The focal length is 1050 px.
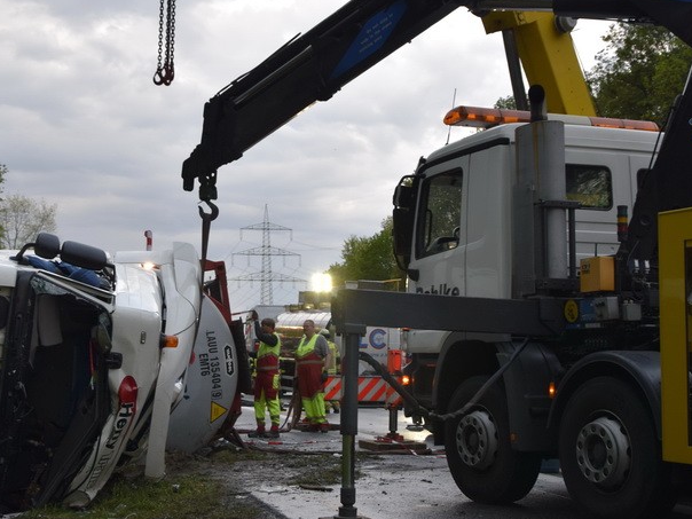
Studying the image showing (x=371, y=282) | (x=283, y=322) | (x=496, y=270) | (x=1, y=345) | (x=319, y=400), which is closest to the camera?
(x=1, y=345)

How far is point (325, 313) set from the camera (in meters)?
30.1

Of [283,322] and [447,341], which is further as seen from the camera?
[283,322]

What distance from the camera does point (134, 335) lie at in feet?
23.8

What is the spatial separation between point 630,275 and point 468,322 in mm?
1066

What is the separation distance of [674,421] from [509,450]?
170cm

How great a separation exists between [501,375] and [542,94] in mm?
1973

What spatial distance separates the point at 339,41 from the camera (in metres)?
8.24

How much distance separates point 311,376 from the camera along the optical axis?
14.7 meters

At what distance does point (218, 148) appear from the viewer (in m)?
8.73

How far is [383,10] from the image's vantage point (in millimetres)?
8129

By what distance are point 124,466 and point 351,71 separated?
11.7ft

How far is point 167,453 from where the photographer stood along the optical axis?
32.2 ft

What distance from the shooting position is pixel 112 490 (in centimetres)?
792

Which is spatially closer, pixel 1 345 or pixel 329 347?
pixel 1 345

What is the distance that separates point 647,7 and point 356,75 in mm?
2221

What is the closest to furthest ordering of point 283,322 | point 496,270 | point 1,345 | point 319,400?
point 1,345, point 496,270, point 319,400, point 283,322

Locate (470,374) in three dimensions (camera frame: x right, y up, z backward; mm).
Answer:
(912, -844, -7892)

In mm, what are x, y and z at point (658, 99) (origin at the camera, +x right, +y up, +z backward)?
(8098, 4184, -28001)

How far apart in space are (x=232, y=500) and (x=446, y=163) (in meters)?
3.13

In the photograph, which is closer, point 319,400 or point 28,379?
point 28,379

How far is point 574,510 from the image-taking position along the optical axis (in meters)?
7.35

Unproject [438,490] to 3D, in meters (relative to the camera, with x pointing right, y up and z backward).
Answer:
(0.72, -1.81, -8.39)
